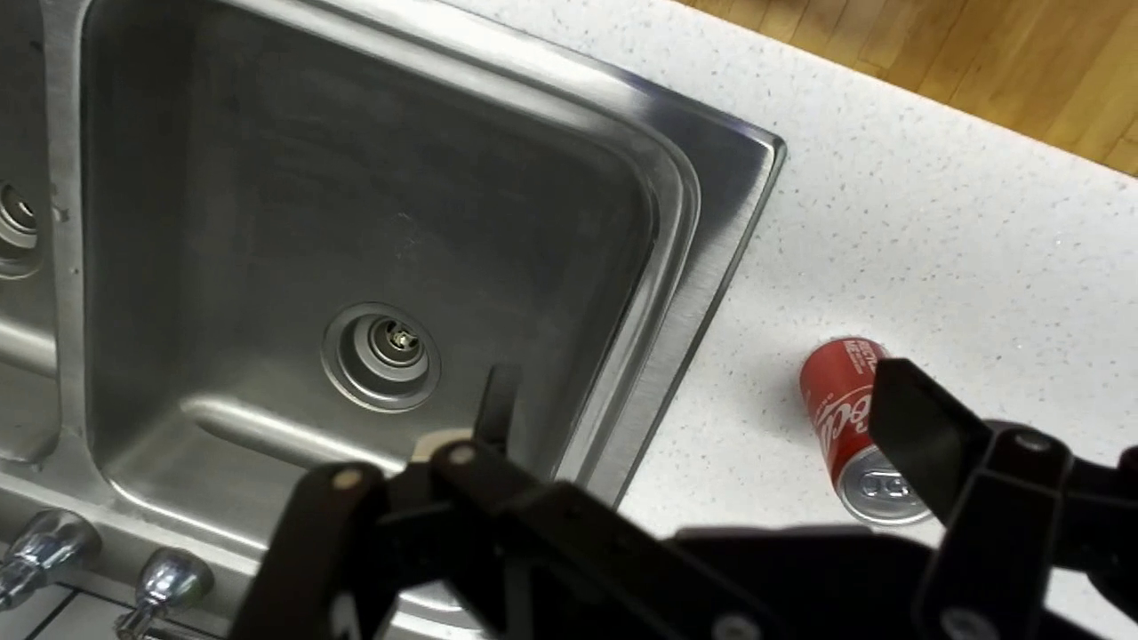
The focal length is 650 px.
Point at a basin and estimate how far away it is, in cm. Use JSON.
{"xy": [388, 201], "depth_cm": 52.0}
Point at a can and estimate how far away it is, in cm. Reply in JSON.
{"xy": [878, 499], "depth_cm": 32.6}
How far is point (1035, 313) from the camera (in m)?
0.376
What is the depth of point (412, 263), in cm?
54.4
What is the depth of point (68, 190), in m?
0.417
